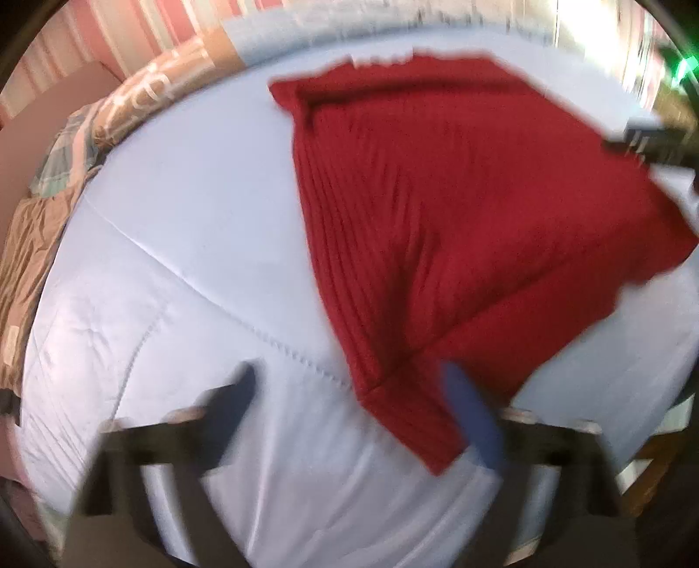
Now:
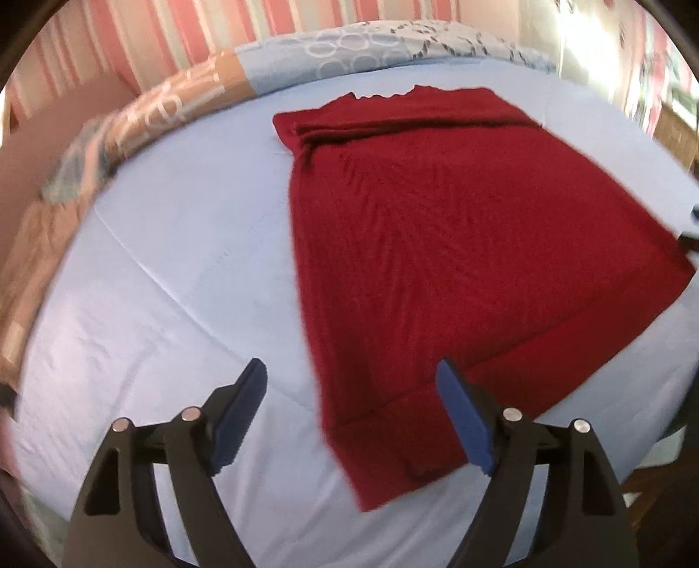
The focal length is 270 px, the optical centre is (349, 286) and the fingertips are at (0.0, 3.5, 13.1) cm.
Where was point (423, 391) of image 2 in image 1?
[447, 340]
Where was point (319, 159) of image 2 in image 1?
[321, 120]
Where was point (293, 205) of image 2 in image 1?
[298, 165]
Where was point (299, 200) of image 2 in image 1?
[305, 160]
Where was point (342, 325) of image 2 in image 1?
[359, 281]
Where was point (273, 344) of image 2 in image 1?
[286, 309]
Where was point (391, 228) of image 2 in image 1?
[400, 181]
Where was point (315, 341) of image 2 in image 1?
[332, 300]
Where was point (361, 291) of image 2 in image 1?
[376, 244]
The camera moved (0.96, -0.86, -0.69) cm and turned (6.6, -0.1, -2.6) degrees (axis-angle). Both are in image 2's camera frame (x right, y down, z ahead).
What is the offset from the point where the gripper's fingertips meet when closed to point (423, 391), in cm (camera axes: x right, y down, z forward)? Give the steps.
Same point in image 1: (447, 340)
Lens distortion: small
Without the rotation = (447, 340) rotated by (-6.6, 0.1, 2.6) degrees = (447, 378)
Disparity in x = 447 - 423 = 24 px
Pixels from centre = 447 - 349 = 98 px
Depth = (focal length * move right - pixels from centre * move ahead) / disparity = (270 * 0.96 - 98 * (-0.69)) / 24 = (259.2 - (-67.62)) / 24 = 326.82 / 24 = 13.6 cm
Right of the camera ≈ 4.1 cm
Down from the camera ≈ 5.8 cm
Offset = (right, down, depth) - fingertips = (4.1, 5.8, 13.6) - (0.0, 3.5, 13.1) = (4.1, 2.3, 0.5) cm
Between the fingers? no
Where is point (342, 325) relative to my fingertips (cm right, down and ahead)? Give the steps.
Same point in image 1: (359, 281)
Lens distortion: small
Without the rotation = (359, 281) rotated by (-6.6, 0.1, 2.6) degrees = (359, 313)
Disparity in x = 359 - 342 = 17 px
Pixels from centre = 359 - 349 = 10 px
Depth = (focal length * move right - pixels from centre * move ahead) / disparity = (270 * 0.96 - 10 * (-0.69)) / 17 = (259.2 - (-6.9)) / 17 = 266.1 / 17 = 15.7 cm
Right of the camera = (x - centre x) * depth / focal length = (342 - 349) * 15.7 / 270 = -0.4 cm
Down from the camera = (y - centre y) * depth / focal length = (325 - 286) * 15.7 / 270 = 2.3 cm
Offset = (right, down, depth) - fingertips = (-0.4, 2.3, 15.7) - (0.0, 3.5, 13.1) = (-0.4, -1.2, 2.6) cm
Between the fingers? no
